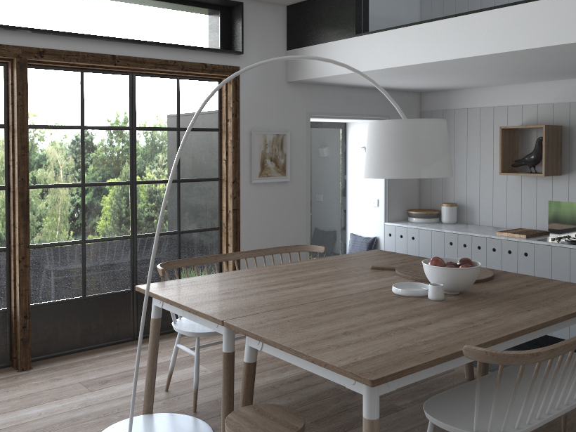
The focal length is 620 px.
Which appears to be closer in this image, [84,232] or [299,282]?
[299,282]

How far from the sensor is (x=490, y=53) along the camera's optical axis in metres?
3.99

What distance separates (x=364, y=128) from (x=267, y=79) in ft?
5.38

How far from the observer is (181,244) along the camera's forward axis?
207 inches

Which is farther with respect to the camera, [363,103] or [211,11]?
[363,103]

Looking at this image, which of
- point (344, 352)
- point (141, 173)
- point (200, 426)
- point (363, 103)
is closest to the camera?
point (344, 352)

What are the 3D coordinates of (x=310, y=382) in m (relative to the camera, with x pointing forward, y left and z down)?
(4.20, -0.15, 1.09)

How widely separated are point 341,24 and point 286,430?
3.52 m

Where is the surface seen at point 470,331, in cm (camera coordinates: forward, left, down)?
(275, -79, 50)

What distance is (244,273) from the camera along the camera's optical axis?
13.0 ft

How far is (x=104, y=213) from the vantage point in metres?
4.80

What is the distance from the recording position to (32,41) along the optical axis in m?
4.19

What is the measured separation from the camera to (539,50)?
3841mm

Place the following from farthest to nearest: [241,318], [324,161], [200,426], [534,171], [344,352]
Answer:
1. [324,161]
2. [534,171]
3. [200,426]
4. [241,318]
5. [344,352]

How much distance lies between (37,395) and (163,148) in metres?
2.07

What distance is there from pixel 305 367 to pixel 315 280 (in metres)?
1.22

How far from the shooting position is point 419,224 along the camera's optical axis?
646 cm

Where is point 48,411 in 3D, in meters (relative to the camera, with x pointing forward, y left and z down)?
(3.73, 1.40, 1.15)

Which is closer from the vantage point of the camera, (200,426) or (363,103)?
(200,426)

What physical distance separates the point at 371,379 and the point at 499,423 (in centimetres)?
69

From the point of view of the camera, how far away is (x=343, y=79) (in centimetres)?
547

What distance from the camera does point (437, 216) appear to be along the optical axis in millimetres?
6554

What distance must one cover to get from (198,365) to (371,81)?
193 centimetres
